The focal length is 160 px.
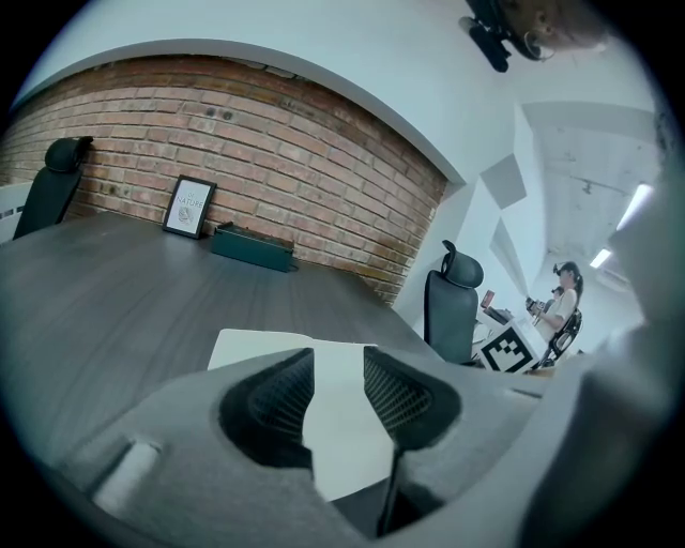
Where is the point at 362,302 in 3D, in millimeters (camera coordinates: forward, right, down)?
(502, 72, 103)

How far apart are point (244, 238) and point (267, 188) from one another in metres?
0.225

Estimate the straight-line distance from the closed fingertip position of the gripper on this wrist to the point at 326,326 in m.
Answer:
0.222

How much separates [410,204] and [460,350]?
73.3cm

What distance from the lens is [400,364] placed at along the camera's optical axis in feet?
0.262

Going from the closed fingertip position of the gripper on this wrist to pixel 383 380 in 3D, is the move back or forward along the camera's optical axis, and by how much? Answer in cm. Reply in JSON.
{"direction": "back", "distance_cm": 2.0}

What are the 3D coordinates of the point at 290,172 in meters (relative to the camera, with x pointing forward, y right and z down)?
(0.527, -0.178, -0.354)

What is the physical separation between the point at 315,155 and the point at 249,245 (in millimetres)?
406

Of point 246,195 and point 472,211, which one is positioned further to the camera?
point 472,211

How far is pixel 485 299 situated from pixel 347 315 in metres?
2.178

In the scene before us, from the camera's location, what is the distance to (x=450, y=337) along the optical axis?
1.776 ft

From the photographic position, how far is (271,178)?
511 mm

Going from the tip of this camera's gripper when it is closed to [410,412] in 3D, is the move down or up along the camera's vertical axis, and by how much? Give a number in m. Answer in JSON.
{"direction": "down", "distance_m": 0.021}

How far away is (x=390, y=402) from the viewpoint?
0.266 feet

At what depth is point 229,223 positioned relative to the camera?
1.569 feet

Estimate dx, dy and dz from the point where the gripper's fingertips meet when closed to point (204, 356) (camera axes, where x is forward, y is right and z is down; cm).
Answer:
(4.3, -17.6, 5.6)

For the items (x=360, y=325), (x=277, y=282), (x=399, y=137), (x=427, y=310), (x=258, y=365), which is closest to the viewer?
(x=258, y=365)

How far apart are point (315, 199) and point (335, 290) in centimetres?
35.8

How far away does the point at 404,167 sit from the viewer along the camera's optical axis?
25.97 inches

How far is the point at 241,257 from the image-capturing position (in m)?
0.438

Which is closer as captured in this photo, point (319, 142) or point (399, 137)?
point (319, 142)

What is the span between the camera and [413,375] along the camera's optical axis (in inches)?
2.69

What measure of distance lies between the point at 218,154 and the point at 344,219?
0.540 metres

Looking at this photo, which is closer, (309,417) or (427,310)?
(309,417)

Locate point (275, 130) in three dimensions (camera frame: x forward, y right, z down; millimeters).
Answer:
(446, -226, -497)

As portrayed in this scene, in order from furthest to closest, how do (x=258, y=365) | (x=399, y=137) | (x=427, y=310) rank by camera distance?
1. (x=399, y=137)
2. (x=427, y=310)
3. (x=258, y=365)

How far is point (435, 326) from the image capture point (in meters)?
0.499
